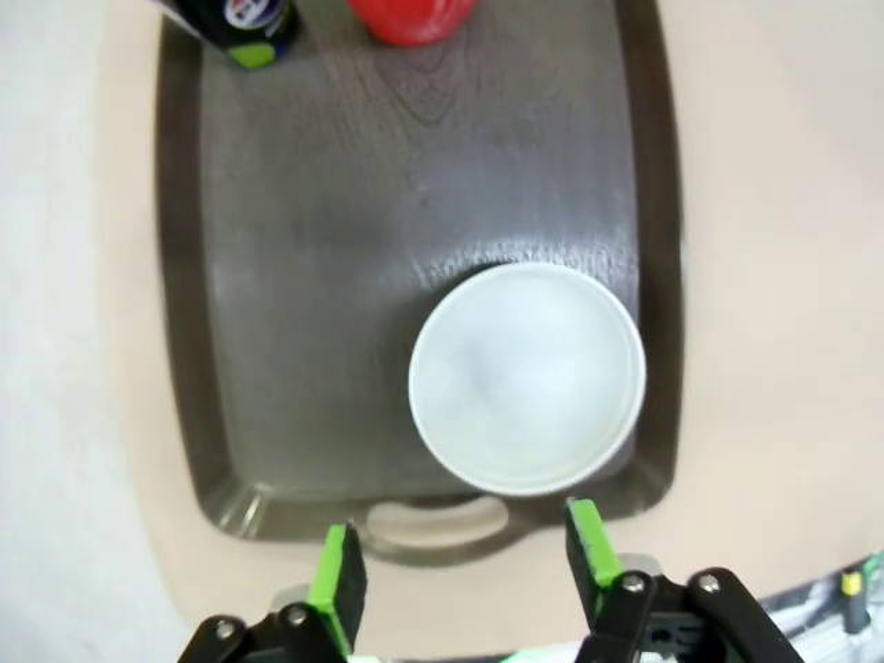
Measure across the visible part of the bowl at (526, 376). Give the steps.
Actual span ≈ 11.4 cm
Opposite edges: (526, 263), (526, 496)
Apparent span = 496 - 263 = 233 px
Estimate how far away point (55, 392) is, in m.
0.283
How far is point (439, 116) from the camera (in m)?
0.255
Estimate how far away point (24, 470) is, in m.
0.294
